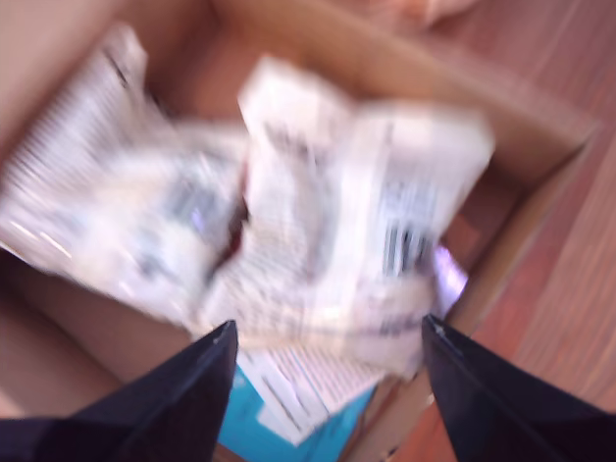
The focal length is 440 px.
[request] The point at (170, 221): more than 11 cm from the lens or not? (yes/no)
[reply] Yes.
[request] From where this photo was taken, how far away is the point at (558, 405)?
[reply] Roughly 8.0 cm.
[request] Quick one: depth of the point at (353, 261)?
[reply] Roughly 19.3 cm.
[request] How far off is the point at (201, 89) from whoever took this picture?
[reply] Roughly 27.0 cm.
